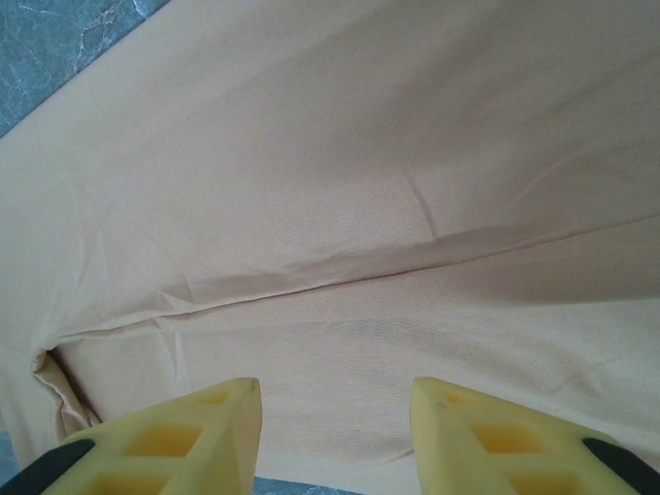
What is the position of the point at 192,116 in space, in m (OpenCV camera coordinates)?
(-0.057, -0.052, 0.162)

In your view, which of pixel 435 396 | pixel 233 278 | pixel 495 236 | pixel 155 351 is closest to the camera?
pixel 435 396

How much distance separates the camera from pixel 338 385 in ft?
0.577

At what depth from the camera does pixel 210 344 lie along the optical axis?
0.208 metres

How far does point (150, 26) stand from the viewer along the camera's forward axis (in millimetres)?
156

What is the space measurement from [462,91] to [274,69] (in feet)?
0.210

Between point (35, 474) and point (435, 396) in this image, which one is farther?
point (435, 396)

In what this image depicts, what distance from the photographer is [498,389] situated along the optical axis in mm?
141

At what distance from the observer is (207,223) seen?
179 mm

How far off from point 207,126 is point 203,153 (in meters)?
0.012

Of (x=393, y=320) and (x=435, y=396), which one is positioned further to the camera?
(x=393, y=320)

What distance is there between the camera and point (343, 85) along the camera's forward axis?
0.129 metres

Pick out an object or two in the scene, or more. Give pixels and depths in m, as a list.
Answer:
- t-shirt [361, 206]: 0.141 m

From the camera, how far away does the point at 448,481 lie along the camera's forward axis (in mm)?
67

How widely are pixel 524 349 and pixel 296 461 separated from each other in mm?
138

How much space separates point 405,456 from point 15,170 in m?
0.263

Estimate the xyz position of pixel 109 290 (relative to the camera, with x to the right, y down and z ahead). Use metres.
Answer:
(-0.130, 0.027, 0.233)

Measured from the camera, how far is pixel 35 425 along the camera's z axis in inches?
14.16
